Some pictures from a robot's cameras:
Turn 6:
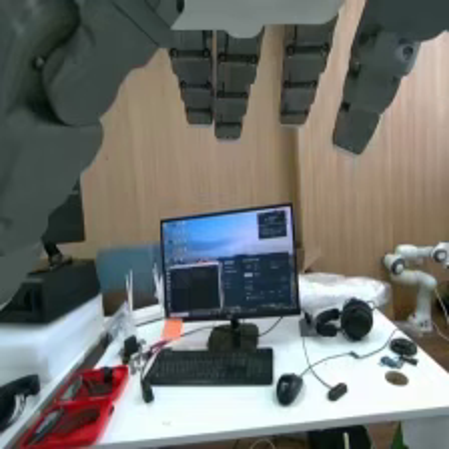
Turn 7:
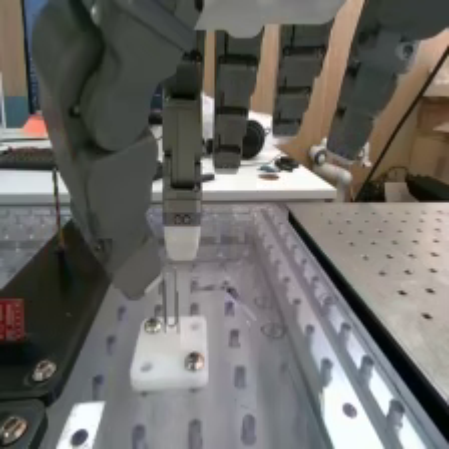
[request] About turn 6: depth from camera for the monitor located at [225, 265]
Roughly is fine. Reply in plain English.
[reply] Approximately 1.09 meters.
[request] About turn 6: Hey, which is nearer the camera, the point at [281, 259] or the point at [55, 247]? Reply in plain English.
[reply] the point at [281, 259]
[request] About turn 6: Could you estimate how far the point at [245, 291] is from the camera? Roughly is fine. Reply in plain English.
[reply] About 1.07 meters.
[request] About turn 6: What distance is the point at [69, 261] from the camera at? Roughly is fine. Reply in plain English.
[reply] It's 1.26 meters away.
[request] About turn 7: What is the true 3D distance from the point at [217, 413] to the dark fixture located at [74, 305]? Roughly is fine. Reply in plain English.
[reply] Approximately 0.11 meters.
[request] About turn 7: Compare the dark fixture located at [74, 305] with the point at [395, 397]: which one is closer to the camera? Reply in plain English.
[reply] The point at [395, 397] sits closer.
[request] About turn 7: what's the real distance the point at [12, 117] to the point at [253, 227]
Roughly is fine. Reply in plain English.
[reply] Roughly 2.54 meters in a straight line.
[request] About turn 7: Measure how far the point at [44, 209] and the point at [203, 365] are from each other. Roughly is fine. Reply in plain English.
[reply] Around 0.30 meters, point to point.
